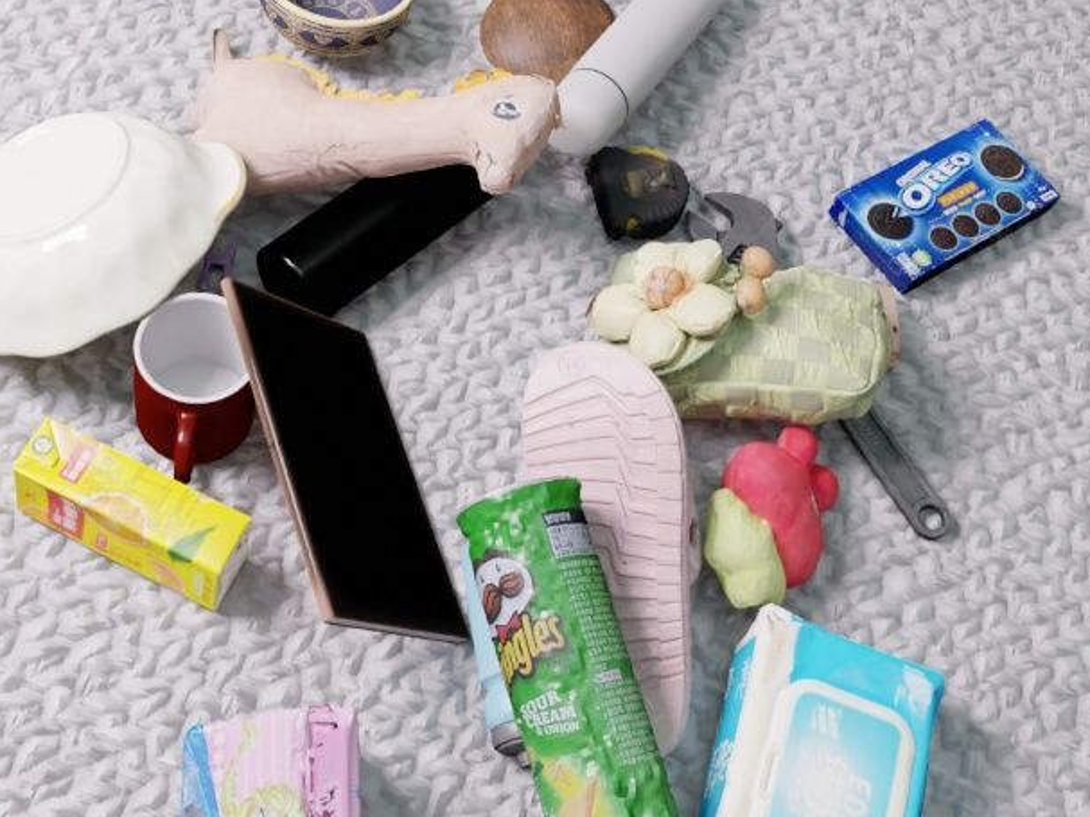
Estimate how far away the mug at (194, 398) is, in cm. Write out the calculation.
Opposite edges: (189, 292), (189, 482)
True size ≈ 11.2 cm
Size in the image = 482 - 292 = 190 px
Focal length ≈ 1650 px
Distance from the camera = focal length × true size / size in the image = 1650 × 11.2 / 190 = 97.3 cm
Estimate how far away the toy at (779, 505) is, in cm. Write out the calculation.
Opposite edges: (794, 424), (740, 608)
True size ≈ 11.6 cm
Size in the image = √((794 - 740)² + (608 - 424)²) = 192 px
Distance from the camera = focal length × true size / size in the image = 1650 × 11.6 / 192 = 99.7 cm
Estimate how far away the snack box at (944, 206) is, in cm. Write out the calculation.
Opposite edges: (861, 251), (1025, 156)
True size ≈ 13.5 cm
Size in the image = √((1025 - 861)² + (251 - 156)²) = 190 px
Distance from the camera = focal length × true size / size in the image = 1650 × 13.5 / 190 = 117.2 cm
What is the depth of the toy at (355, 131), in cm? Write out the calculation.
Opposite edges: (195, 100), (543, 151)
True size ≈ 22.9 cm
Size in the image = √((543 - 195)² + (151 - 100)²) = 352 px
Distance from the camera = focal length × true size / size in the image = 1650 × 22.9 / 352 = 107.3 cm
